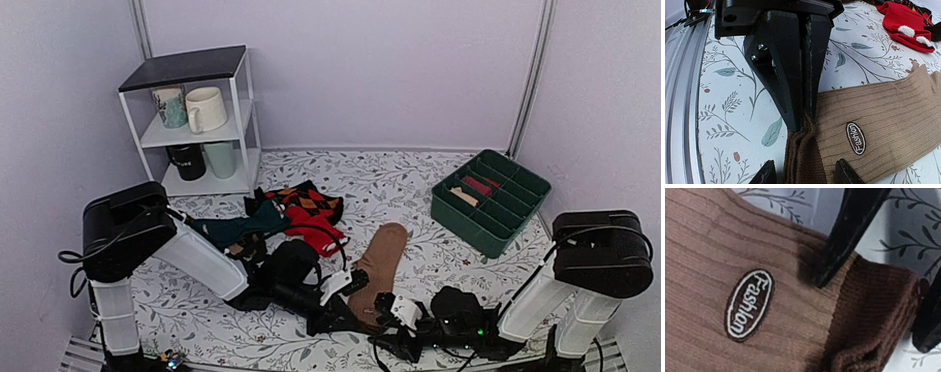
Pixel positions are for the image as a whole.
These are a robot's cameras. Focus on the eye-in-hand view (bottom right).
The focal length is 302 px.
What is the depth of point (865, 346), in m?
0.092
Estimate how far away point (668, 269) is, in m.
0.094
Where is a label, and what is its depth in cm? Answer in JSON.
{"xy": [749, 304], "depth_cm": 9.9}
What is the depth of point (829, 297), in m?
0.112
